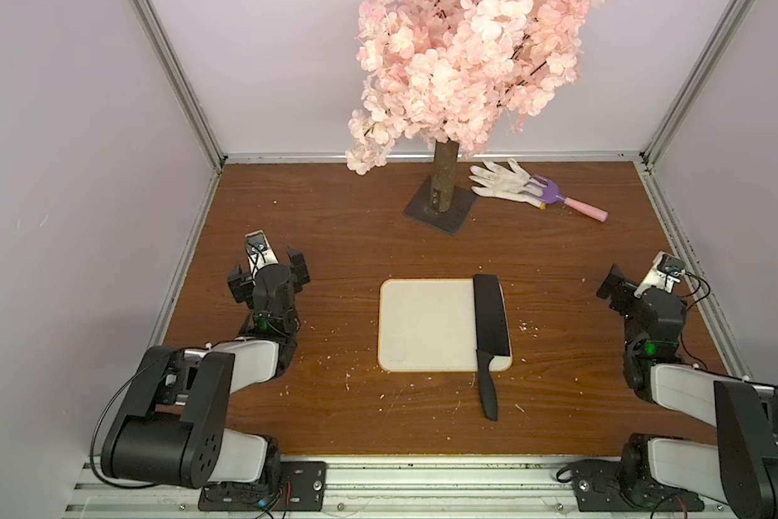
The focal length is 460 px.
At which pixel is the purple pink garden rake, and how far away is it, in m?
(551, 194), 1.136 m
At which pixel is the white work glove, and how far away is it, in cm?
(489, 178), 118.7 cm
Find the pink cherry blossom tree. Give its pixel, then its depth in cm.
(454, 46), 61.7 cm
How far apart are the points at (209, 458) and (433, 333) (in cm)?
51.4
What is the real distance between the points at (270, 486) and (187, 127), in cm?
83.8
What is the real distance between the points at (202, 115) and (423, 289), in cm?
70.8
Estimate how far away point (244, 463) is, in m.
0.606
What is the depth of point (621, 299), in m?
0.822
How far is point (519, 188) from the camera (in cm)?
116.2
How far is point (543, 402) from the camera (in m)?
0.846
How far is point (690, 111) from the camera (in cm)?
110.3
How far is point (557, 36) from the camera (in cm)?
74.6
